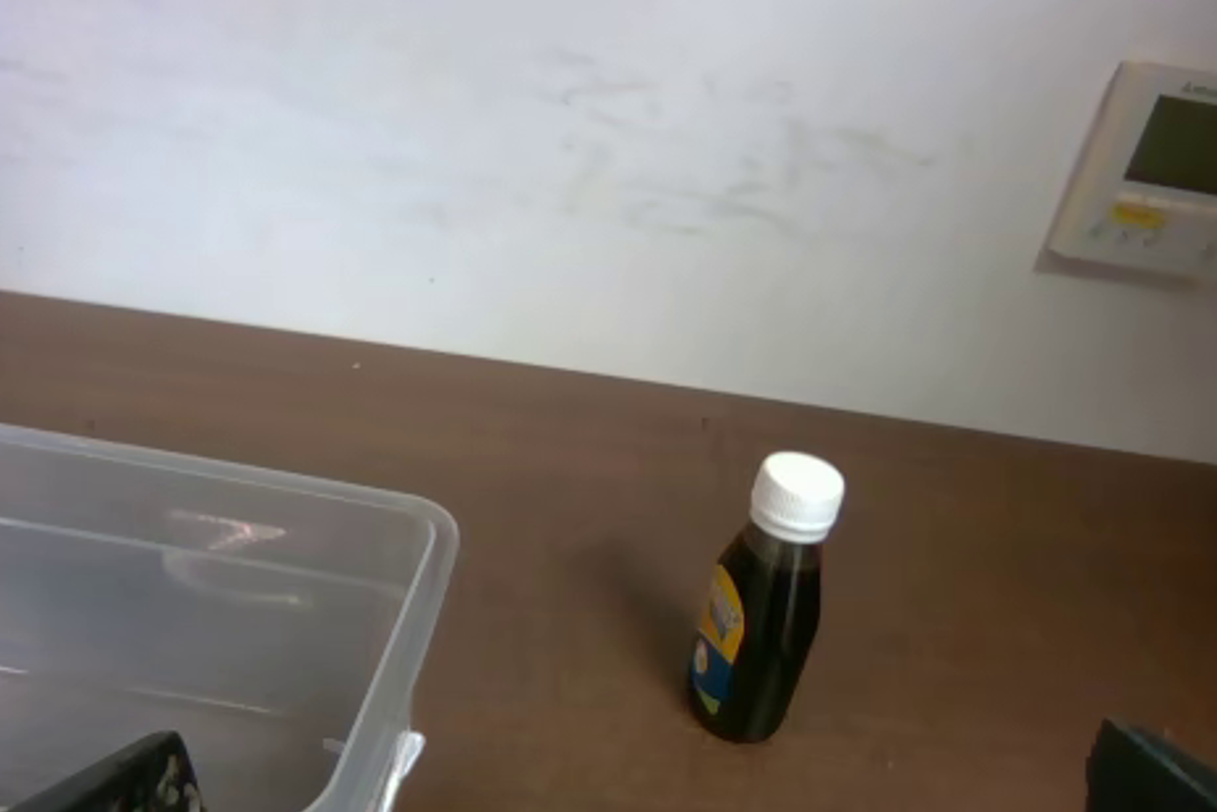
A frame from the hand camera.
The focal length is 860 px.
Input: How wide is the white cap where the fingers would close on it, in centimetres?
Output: 2.9cm
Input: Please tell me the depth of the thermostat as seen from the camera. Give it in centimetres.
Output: 58.8cm
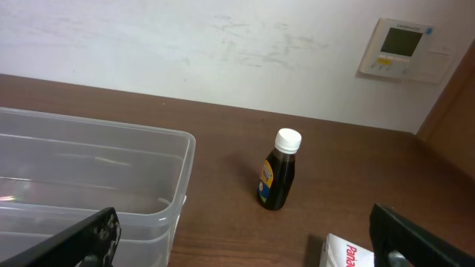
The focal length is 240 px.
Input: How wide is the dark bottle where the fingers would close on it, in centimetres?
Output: 4.0cm
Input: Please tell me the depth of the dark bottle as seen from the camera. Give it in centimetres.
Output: 30.7cm
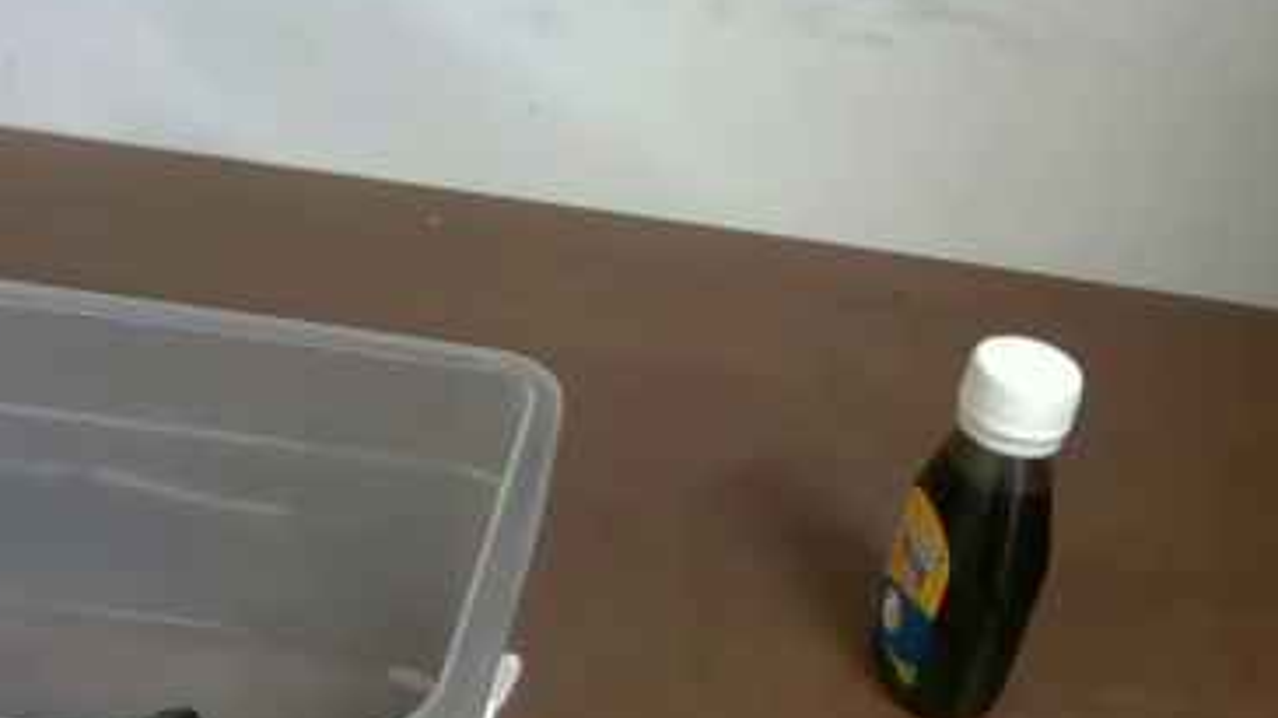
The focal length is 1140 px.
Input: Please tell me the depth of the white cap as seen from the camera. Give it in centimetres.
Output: 29.2cm
